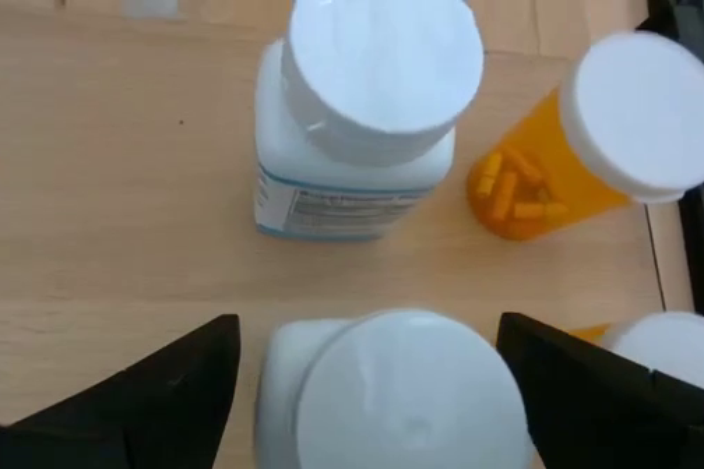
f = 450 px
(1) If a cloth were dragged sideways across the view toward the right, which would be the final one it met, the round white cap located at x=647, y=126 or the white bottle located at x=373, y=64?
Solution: the round white cap
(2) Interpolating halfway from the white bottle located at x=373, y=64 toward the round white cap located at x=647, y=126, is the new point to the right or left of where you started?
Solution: right
